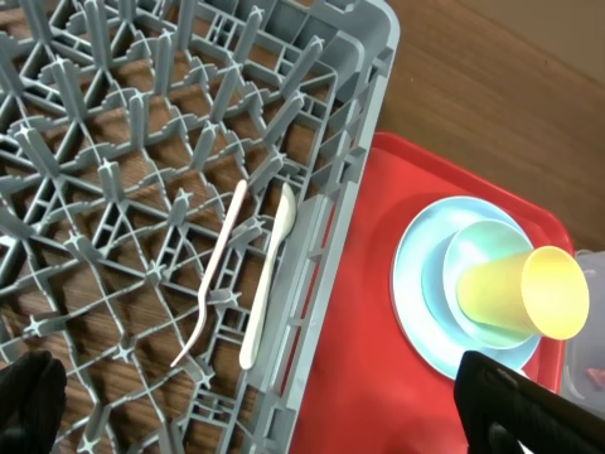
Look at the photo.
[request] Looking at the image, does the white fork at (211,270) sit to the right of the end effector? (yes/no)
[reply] no
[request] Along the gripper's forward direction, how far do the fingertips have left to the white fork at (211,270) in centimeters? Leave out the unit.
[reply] 21.0
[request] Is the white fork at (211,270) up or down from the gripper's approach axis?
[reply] down
